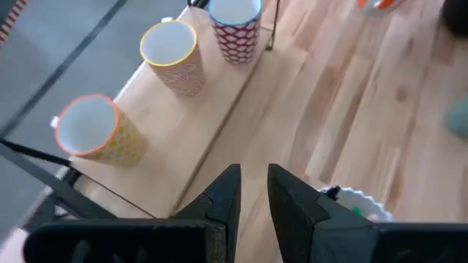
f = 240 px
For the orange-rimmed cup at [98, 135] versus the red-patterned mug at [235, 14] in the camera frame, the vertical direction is down.
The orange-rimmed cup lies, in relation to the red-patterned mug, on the left side of it in the image.
